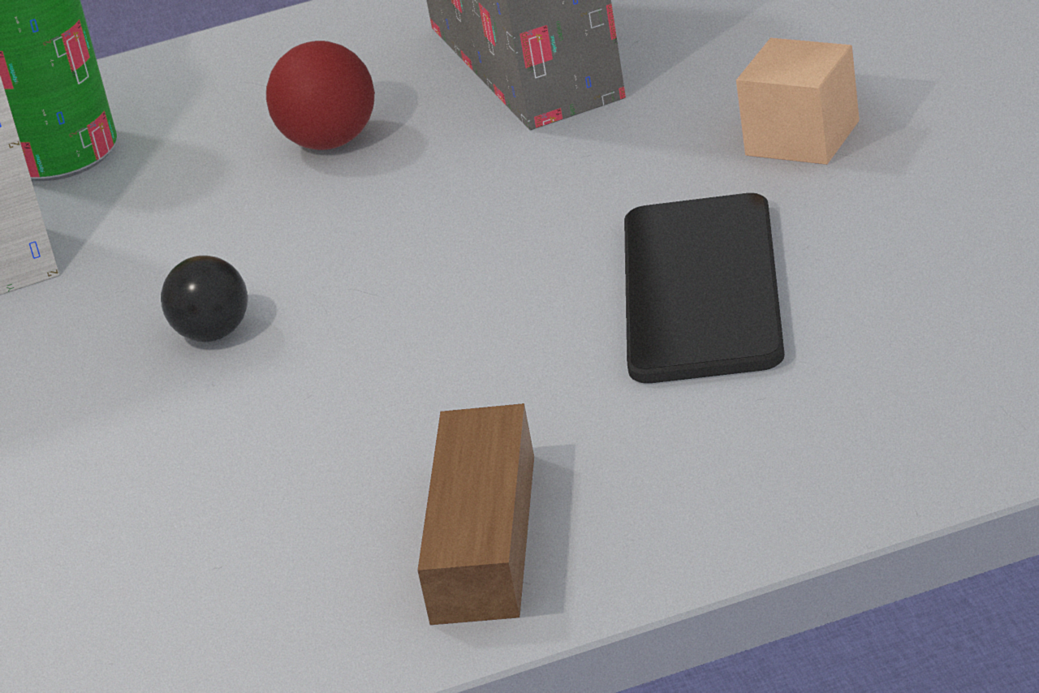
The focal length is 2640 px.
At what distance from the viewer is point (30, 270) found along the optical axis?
1.38m

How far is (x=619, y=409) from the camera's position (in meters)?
1.21

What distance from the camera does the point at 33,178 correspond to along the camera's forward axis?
1473mm

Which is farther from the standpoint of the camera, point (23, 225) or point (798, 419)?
point (23, 225)

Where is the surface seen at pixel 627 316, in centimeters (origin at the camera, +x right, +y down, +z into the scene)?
(5.1, -1.4, 125.7)

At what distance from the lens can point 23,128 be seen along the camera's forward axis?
145.5cm

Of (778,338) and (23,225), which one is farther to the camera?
(23,225)

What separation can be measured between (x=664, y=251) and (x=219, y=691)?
13.57 inches

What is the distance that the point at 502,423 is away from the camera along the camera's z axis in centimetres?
116.0

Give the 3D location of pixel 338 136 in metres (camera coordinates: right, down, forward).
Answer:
(-0.098, -0.114, 1.433)

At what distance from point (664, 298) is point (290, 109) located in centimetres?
27.1

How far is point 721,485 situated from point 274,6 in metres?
2.45

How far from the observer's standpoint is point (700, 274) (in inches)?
50.21

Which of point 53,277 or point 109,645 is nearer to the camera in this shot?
point 109,645

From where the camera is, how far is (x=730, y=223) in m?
1.31

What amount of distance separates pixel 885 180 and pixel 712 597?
332 mm

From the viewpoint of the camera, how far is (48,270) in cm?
138.2
